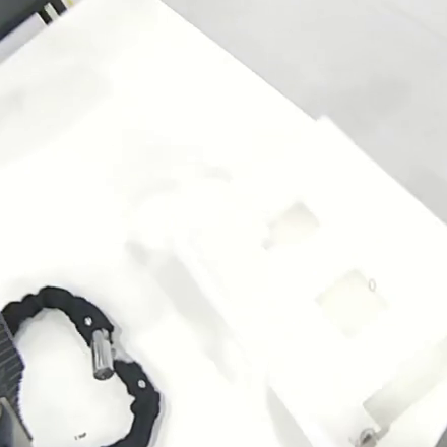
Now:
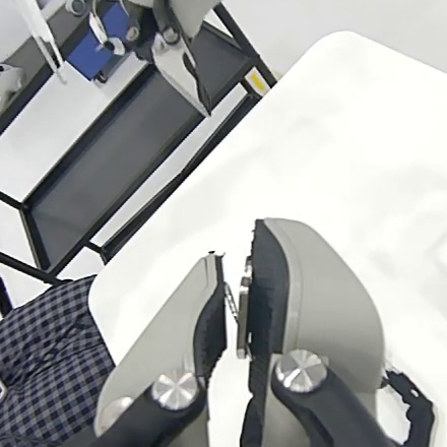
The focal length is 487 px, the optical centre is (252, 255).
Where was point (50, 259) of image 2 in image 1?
out of view
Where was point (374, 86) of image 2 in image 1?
[144, 53]
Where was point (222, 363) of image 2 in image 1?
out of view
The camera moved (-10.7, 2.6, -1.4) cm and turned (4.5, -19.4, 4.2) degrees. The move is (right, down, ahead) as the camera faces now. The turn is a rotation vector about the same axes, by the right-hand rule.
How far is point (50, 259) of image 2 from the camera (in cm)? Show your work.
In image 1: out of view, so can't triangulate
Depth by eye ≈ 133.0 cm
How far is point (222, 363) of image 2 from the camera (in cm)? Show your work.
In image 1: out of view, so can't triangulate
Depth by eye ≈ 62.0 cm
